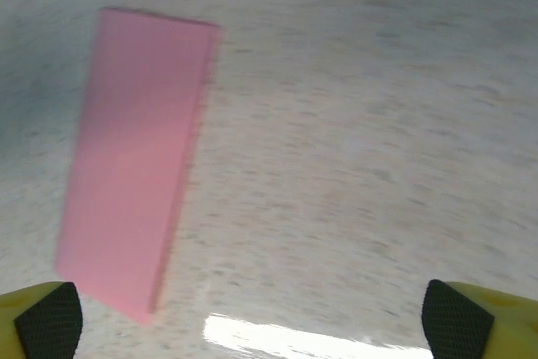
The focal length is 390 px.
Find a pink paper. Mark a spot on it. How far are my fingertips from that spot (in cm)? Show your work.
Where the fingertips would meet: pixel (252, 301), depth ≈ 9.3 cm
Pink paper: pixel (152, 61), depth ≈ 25.0 cm
Forward = object depth − fingertip depth = 25.0 − 9.3 = 15.7 cm
Right of the fingertips ≈ -6.2 cm
Down from the fingertips ≈ -9.5 cm
Distance = √(forward² + right² + down²) = √(15.7² + (-6.2)² + (-9.5)²) = 19.4 cm
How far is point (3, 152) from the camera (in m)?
0.32
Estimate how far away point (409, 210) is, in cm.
18.7
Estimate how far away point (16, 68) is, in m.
0.31
